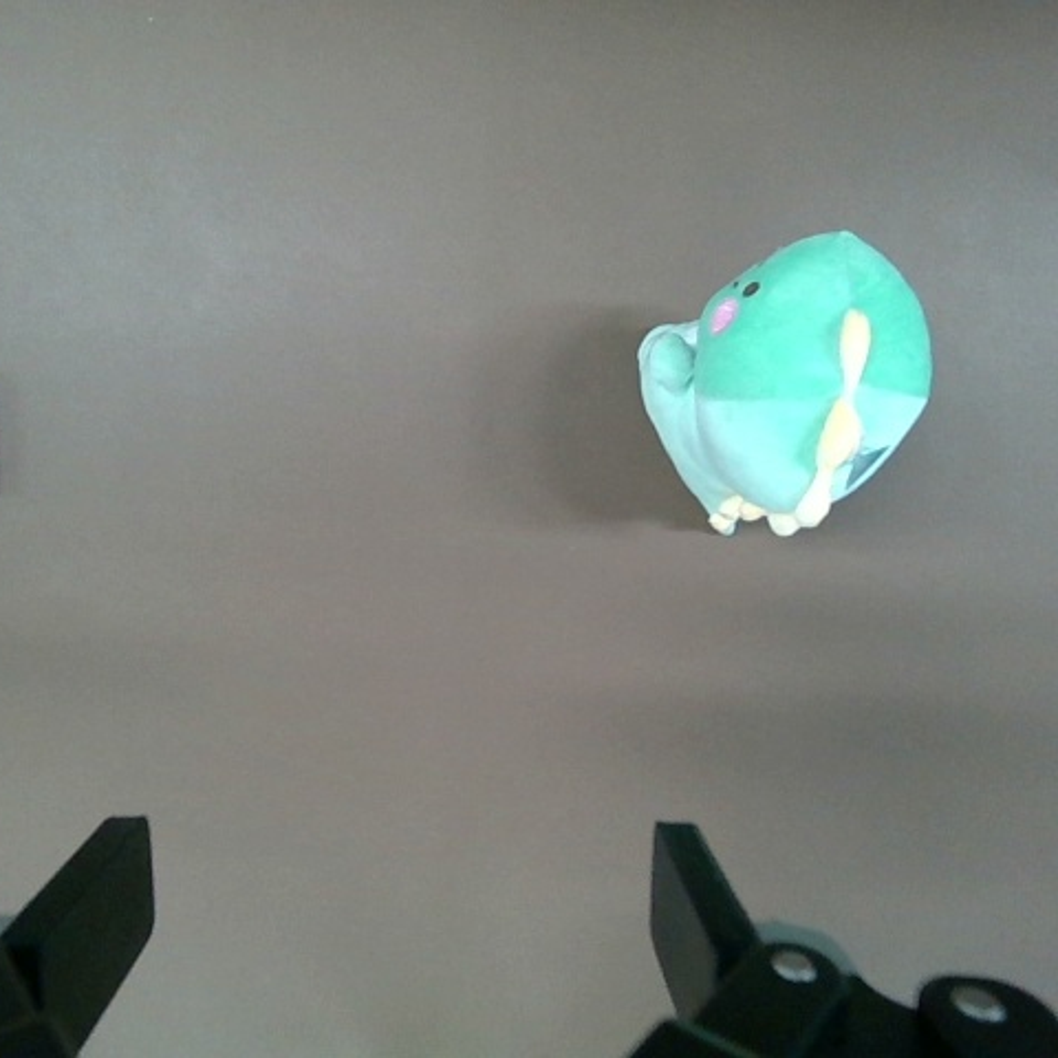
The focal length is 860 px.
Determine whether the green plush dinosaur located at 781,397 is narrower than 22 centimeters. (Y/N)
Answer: Y
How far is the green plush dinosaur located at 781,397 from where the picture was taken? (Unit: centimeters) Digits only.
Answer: 36.7
